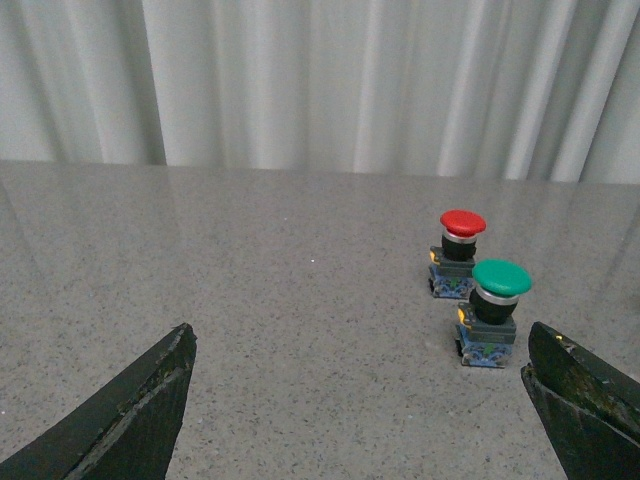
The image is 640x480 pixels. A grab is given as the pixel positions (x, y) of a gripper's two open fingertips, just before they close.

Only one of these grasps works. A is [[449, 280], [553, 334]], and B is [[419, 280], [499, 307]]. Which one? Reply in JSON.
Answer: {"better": "A", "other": "finger_hits_object"}

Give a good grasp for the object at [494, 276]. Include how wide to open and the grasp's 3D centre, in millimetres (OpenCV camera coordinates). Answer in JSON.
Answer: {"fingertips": [[450, 294], [537, 321]], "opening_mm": 60, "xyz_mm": [123, 44, 282]}

